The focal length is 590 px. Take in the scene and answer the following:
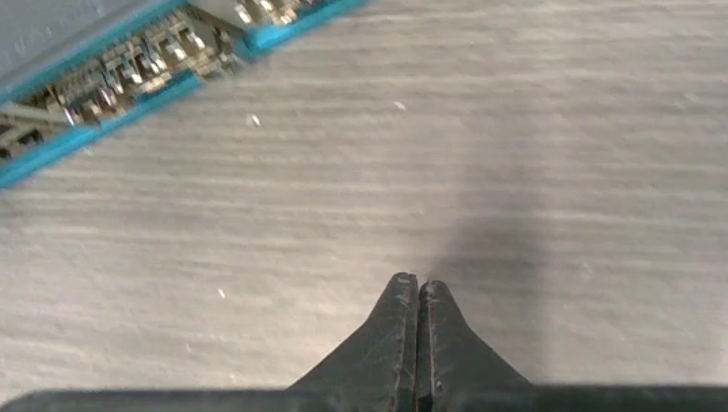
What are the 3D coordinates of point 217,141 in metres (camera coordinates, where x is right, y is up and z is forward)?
(-0.043, 0.019, 0.181)

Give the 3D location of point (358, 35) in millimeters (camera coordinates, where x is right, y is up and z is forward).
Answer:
(-1, 47, 165)

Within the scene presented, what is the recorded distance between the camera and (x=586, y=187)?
14.2 centimetres

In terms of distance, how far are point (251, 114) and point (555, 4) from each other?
0.296 feet

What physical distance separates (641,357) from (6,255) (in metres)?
0.205

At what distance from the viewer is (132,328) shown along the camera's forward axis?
0.635 ft

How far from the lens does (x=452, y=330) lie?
104 mm

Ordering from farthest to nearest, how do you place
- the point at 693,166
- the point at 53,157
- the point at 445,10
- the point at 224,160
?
the point at 53,157 > the point at 224,160 > the point at 445,10 > the point at 693,166

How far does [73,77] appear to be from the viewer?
157 mm

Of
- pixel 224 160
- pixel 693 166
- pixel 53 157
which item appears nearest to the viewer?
pixel 693 166

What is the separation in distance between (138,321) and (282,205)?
0.206ft

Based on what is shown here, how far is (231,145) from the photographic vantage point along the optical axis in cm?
18.0

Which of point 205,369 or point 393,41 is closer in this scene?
point 393,41

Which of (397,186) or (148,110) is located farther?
(148,110)

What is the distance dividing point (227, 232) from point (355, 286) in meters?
0.044

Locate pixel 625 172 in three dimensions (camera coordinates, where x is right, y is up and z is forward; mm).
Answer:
(65, 8, 139)

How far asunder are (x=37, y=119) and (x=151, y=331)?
2.76 inches

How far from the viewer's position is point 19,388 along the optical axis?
0.693 ft

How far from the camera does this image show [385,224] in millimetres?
162

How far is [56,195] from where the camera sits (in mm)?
204

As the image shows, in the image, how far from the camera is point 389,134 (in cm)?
16.2

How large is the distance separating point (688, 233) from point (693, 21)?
0.051m

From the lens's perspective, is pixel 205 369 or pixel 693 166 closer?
pixel 693 166
